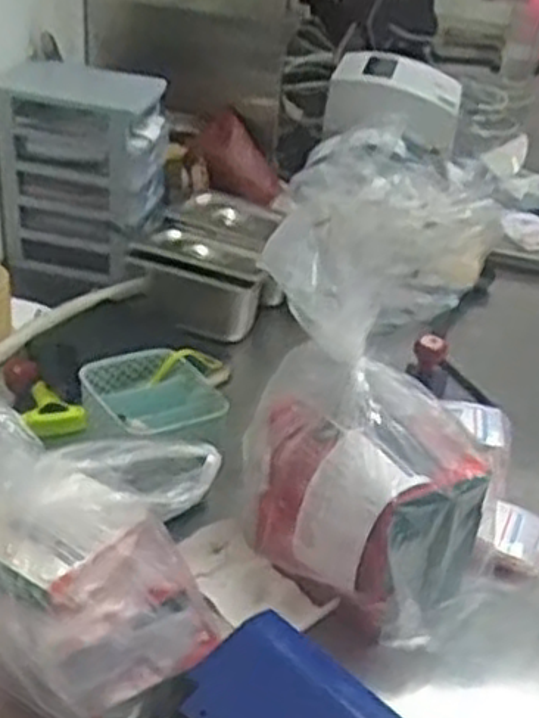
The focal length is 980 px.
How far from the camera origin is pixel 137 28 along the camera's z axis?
1.474 m

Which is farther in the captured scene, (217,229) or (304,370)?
(217,229)

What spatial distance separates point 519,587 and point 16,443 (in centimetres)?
48.7

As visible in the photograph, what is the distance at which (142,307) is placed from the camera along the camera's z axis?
1.243 meters

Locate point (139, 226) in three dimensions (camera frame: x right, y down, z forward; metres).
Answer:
(-0.168, -0.169, 1.293)

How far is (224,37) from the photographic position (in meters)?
1.468

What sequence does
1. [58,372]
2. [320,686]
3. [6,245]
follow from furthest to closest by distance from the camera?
[6,245] → [58,372] → [320,686]

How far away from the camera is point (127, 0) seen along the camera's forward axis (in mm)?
1453

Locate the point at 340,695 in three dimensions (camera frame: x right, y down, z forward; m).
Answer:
(0.052, 0.247, 0.695)

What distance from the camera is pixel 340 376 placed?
0.845 metres

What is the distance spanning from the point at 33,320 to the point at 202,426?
39.0cm

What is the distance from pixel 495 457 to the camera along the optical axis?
1050mm

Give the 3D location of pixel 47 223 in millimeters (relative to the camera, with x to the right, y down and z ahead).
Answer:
(-284, -171, 1286)

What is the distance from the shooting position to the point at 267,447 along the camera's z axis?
2.931 feet

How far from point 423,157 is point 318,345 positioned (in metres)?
0.737

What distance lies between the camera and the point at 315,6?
2.270 meters

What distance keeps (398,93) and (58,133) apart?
22.45 inches

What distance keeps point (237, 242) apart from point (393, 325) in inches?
8.83

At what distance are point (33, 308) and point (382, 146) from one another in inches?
22.69

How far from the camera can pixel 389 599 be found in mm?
810

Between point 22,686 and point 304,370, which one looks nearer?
point 22,686

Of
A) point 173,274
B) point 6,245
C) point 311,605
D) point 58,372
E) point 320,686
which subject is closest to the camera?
point 320,686

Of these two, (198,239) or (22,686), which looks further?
(198,239)
